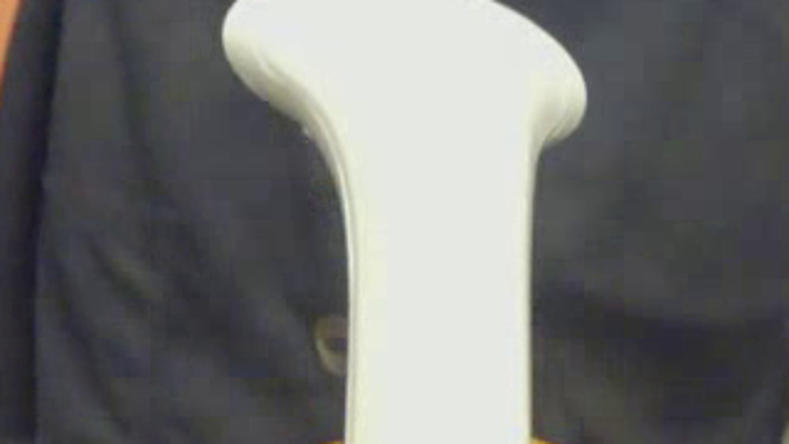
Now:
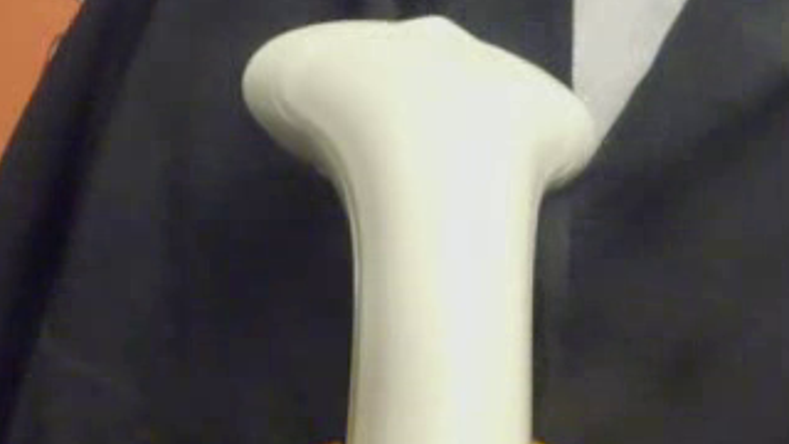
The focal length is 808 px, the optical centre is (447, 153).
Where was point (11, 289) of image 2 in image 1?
[26, 150]
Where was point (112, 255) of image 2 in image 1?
[88, 100]
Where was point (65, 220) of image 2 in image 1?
[54, 87]
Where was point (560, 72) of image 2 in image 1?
out of view
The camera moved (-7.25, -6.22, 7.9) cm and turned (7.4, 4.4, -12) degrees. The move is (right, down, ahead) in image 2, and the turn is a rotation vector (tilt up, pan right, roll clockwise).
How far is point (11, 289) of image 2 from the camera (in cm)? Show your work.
Match in image 1: (26, 150)
Lens distortion: too large to triangulate
Estimated depth ≈ 27.1 cm
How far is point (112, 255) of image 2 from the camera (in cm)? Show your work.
Match in image 1: (88, 100)
Lens distortion: too large to triangulate
Estimated depth ≈ 26.3 cm
